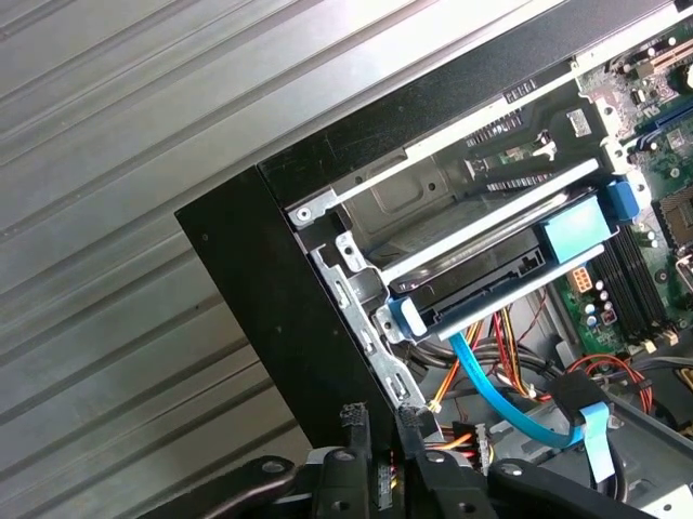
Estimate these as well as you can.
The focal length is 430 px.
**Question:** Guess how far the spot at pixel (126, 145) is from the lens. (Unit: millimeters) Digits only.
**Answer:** 318

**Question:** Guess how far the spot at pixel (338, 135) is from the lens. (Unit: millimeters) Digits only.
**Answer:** 157

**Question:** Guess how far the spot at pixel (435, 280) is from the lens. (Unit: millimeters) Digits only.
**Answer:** 187

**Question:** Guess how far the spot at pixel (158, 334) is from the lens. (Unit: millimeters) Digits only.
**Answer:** 337

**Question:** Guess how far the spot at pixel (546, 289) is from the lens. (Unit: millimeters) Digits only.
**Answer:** 348

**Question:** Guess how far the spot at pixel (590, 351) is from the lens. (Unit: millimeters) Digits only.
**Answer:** 344

